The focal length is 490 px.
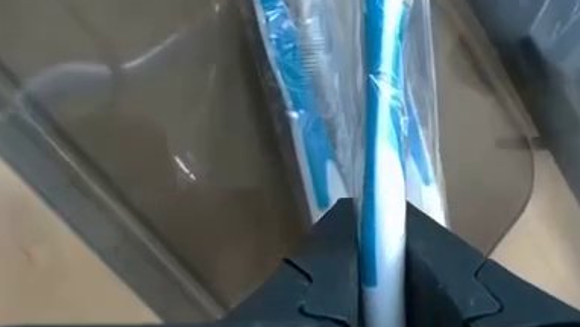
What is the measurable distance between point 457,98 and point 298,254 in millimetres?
110

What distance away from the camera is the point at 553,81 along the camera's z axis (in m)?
0.158

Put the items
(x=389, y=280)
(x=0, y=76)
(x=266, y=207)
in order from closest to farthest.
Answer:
(x=389, y=280), (x=0, y=76), (x=266, y=207)

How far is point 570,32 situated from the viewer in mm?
152

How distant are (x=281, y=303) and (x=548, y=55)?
0.135 meters

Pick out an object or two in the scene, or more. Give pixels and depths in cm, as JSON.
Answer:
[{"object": "blue-and-white wrapped toothbrush", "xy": [374, 67], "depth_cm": 9.4}, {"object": "smoky grey bin", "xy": [64, 111], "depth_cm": 12.4}]

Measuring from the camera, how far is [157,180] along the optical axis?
0.432ft

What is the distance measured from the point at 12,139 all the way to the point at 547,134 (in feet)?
0.556

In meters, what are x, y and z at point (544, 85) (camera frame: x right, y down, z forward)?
(0.088, -0.027, 0.163)

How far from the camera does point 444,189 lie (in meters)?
0.161

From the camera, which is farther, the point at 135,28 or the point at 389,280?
the point at 135,28

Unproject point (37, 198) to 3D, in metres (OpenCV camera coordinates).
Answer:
(-0.059, 0.008, 0.122)

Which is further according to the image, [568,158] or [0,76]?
[568,158]

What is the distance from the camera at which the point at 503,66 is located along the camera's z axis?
172 millimetres

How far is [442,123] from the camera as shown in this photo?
16.3 cm

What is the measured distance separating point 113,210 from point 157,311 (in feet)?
0.092

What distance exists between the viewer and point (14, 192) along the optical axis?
12.0 cm

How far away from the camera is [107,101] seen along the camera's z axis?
127 mm
